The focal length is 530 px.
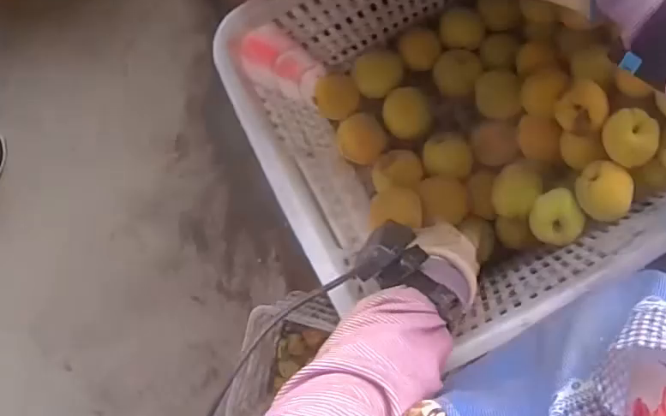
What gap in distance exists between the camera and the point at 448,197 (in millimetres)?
619

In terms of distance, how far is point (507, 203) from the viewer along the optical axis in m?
0.562

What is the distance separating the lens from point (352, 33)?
574mm

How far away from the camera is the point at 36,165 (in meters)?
1.728

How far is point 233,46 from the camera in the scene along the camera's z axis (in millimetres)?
434

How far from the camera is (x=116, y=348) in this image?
70.86 inches

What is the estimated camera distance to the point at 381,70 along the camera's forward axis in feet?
2.093

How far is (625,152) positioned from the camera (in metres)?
0.467

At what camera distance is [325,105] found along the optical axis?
0.661 metres
